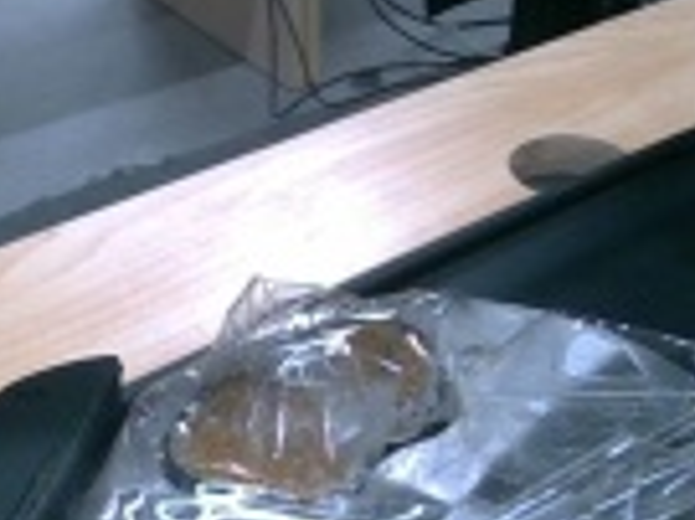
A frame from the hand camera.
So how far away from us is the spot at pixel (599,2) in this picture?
4.7 ft
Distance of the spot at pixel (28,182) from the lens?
5.6 ft
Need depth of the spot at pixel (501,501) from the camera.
0.3 ft
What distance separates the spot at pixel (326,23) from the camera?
6.9 ft
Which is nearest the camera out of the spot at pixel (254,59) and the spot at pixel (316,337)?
The spot at pixel (316,337)
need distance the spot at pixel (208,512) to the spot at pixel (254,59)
6.5 ft
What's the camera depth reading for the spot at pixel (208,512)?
0.3 ft
